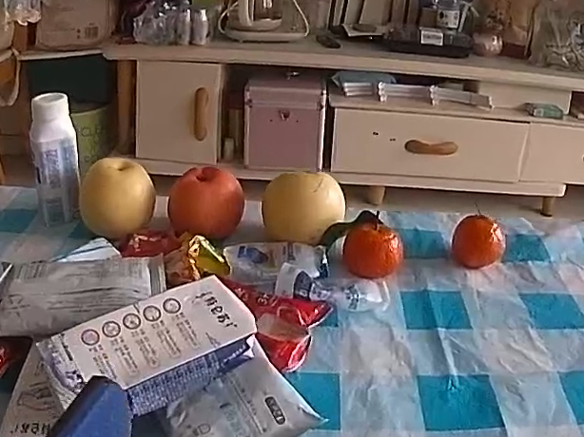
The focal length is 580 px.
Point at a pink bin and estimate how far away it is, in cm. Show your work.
Position in the image: (283, 106)
Opposite edges: (245, 122), (324, 122)
Apparent size = 324 - 245 = 79 px
True size ≈ 21.1 cm
Distance from the camera = focal length * true size / apparent size = 580 * 21.1 / 79 = 154.9 cm
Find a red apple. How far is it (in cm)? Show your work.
Position in the image: (204, 197)
Opposite edges: (170, 192), (242, 210)
Apparent size = sqrt((242 - 170)^2 + (210 - 192)^2) = 74 px
True size ≈ 7.3 cm
Distance from the camera = focal length * true size / apparent size = 580 * 7.3 / 74 = 57.2 cm
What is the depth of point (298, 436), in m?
0.329
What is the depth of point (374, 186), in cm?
169.0
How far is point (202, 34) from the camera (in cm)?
146.1
